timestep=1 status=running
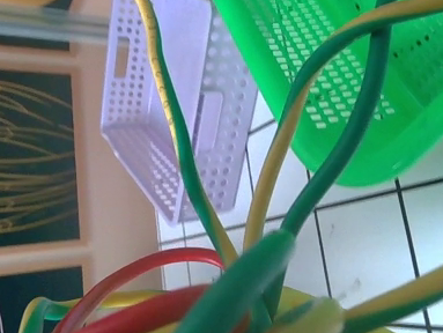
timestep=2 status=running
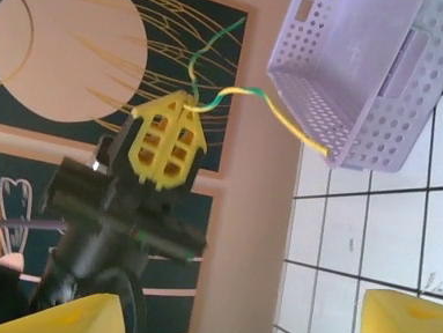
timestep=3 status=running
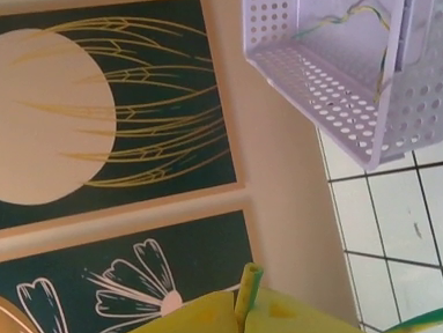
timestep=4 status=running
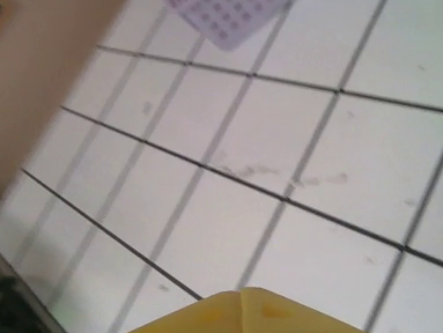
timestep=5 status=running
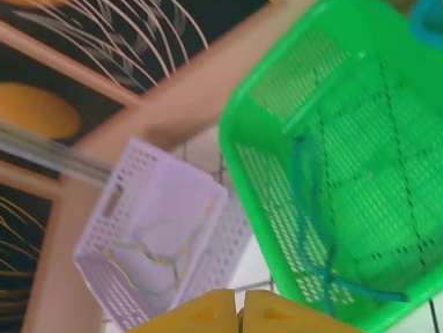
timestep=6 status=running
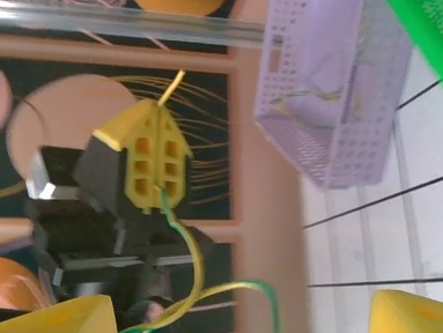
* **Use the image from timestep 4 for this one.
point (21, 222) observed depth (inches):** 22.6
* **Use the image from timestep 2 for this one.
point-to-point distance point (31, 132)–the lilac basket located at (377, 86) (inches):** 21.0
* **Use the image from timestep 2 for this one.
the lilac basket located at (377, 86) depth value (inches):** 16.8
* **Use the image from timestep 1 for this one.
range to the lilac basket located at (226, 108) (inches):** 19.1
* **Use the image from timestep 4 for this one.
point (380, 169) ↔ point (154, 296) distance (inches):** 8.5
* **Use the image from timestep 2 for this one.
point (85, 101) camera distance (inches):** 29.4
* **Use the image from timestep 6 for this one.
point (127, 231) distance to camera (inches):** 9.9
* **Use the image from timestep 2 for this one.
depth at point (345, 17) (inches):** 27.2
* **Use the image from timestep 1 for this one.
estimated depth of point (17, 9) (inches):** 31.5
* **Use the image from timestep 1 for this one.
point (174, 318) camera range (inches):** 2.9
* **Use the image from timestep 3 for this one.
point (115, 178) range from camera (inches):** 26.6
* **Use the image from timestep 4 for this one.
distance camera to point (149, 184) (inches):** 18.2
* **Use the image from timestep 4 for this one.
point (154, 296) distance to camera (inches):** 15.7
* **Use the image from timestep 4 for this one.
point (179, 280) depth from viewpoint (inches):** 15.3
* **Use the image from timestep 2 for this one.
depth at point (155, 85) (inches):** 30.8
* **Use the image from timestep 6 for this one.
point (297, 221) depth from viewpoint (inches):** 33.3
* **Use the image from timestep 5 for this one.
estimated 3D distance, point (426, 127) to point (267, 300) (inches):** 18.7
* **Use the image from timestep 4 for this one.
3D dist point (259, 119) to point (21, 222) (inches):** 13.6
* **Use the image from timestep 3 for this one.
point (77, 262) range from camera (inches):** 25.8
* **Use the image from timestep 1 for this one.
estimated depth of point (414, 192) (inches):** 13.1
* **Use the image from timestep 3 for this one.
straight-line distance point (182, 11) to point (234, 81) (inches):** 5.5
